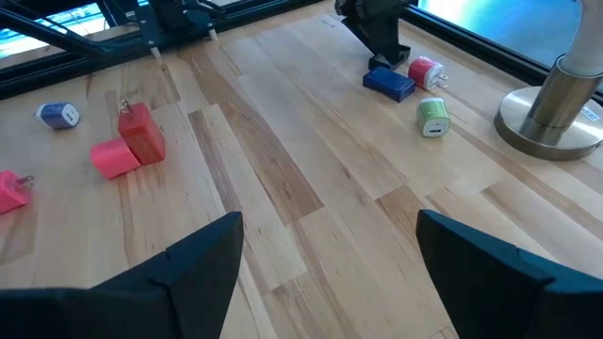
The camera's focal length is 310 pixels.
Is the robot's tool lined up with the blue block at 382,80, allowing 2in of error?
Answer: Nope
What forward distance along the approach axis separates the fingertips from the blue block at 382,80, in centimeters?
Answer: 31.9
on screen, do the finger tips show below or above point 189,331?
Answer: Above
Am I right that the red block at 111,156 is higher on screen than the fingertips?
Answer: Yep
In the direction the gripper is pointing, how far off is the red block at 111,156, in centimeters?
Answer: 21.9
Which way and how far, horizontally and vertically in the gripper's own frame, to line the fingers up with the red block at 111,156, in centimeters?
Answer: 22.7 left, 4.9 down
